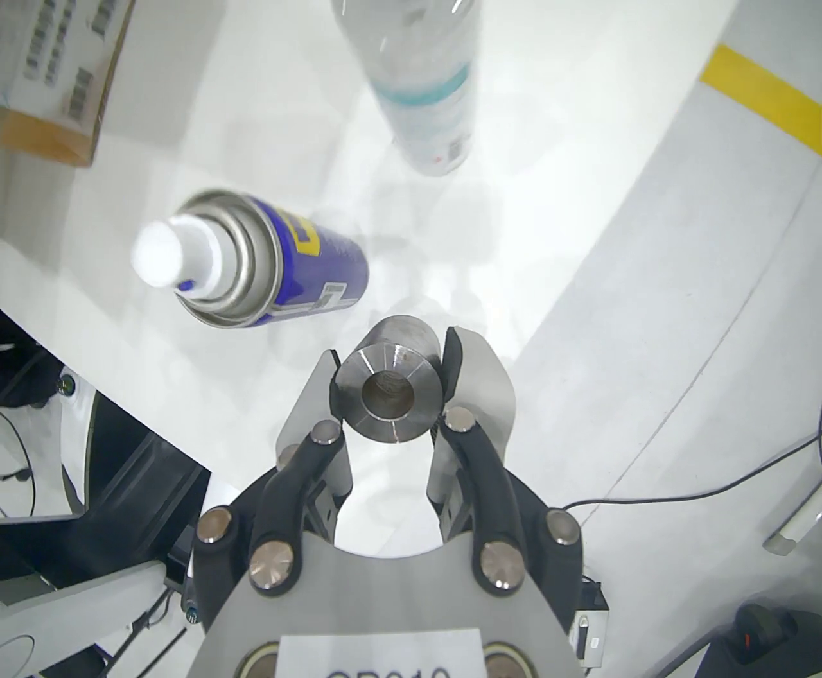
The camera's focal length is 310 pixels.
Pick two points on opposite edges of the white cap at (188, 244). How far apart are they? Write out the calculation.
Physical size ~ 2.0 cm
Edges: (175, 287), (198, 217)
Size in the image = sqrt((198 - 175)**2 + (287 - 217)**2) = 74 px
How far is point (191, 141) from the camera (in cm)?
18.8
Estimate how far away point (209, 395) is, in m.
0.223
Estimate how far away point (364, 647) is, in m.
0.047
